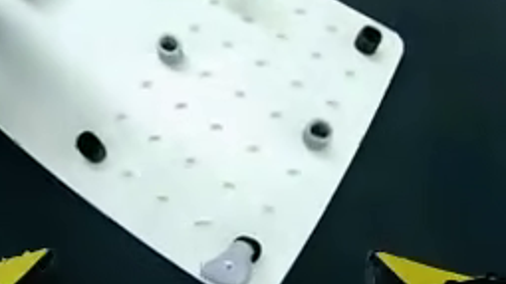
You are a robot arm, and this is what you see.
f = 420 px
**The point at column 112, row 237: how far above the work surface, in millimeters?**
0

